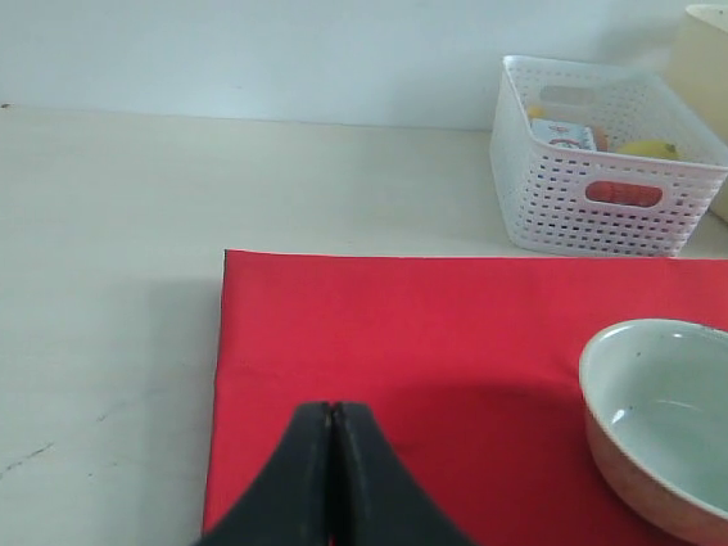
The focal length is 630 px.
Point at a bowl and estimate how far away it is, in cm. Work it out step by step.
Location: (673, 425)
Endpoints: (661, 319), (661, 528)
Apparent size = 528 - 319 = 209 px
Physical size: about 10.7 cm
Distance = focal length * physical size / apparent size = 630 * 10.7 / 209 = 32.3 cm
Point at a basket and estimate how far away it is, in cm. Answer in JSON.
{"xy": [589, 193], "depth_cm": 45.7}
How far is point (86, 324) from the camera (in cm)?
38.8
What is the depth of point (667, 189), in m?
0.447
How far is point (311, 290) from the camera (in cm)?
39.9
